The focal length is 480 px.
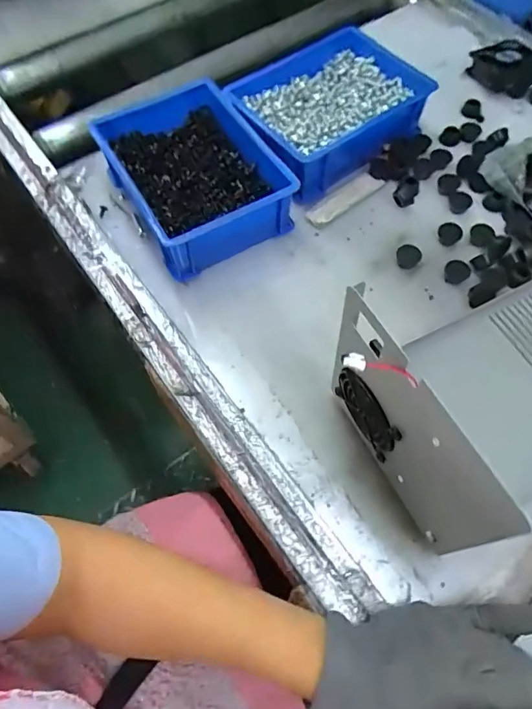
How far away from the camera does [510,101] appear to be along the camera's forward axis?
1.967 ft

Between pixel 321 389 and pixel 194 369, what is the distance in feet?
0.384

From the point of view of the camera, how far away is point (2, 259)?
119.0 cm

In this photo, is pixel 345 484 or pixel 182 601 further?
pixel 345 484

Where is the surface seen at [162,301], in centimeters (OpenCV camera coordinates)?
(-10.2, -5.2, 47.5)

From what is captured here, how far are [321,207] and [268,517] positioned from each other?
1.060 ft

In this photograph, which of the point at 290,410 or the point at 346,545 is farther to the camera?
the point at 290,410

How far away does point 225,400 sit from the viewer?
1.410ft

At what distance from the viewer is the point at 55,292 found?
48.75 inches

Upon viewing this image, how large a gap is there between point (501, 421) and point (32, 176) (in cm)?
52.8

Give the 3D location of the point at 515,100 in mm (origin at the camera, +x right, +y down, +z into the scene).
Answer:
(311, -317, 603)

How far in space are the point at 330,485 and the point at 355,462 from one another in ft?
0.102

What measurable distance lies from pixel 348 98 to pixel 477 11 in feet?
1.001

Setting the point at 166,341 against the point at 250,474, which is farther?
the point at 166,341

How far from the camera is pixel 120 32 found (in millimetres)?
710

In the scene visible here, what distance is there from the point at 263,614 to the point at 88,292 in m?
1.058

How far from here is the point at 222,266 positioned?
0.502m

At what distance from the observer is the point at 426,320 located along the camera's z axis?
1.563 feet

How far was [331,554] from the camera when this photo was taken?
14.61 inches

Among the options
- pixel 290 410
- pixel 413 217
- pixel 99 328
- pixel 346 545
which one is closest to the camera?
pixel 346 545

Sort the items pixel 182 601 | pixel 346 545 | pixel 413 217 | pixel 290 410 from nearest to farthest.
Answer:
pixel 182 601 < pixel 346 545 < pixel 290 410 < pixel 413 217

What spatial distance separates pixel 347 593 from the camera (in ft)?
1.179

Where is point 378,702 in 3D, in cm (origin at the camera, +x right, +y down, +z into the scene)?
(6.6, 20.4, 28.2)
